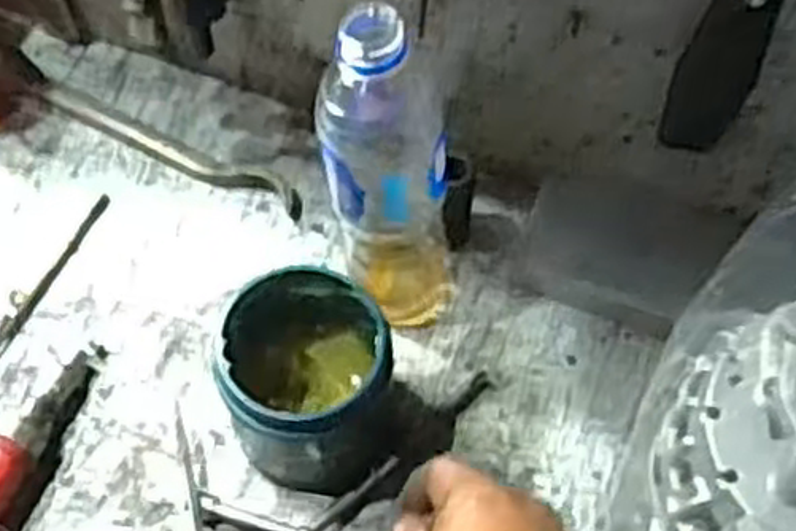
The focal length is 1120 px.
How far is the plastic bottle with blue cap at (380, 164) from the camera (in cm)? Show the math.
Edges: (367, 1), (404, 328)
Physical size ≈ 17.0 cm
Size in the image = √((404 - 367)² + (328 - 1)²) = 329 px
Distance from the camera = focal length · physical size / size in the image = 1120 · 17.0 / 329 = 57.9 cm
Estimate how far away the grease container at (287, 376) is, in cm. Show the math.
Edges: (304, 265), (306, 493)
Physical size ≈ 12.3 cm
Size in the image = √((306 - 304)² + (493 - 265)²) = 228 px
Distance from the camera = focal length · physical size / size in the image = 1120 · 12.3 / 228 = 60.4 cm
